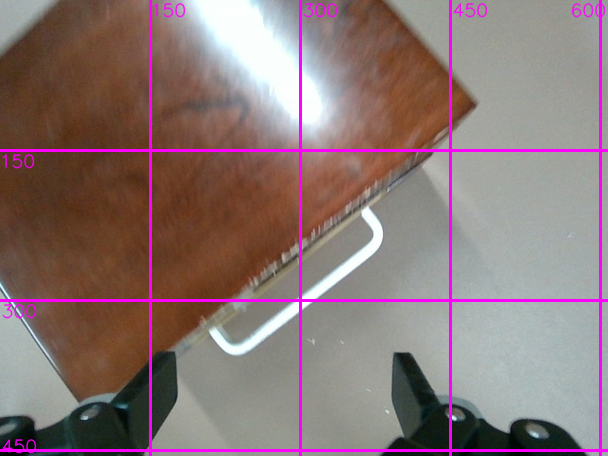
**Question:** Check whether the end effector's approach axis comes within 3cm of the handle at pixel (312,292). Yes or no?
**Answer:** Yes

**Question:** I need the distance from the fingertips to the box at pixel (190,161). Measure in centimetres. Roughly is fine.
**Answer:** The fingertips are 16cm from the box at pixel (190,161).

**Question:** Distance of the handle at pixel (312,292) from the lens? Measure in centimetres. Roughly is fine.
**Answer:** Close to 30cm.

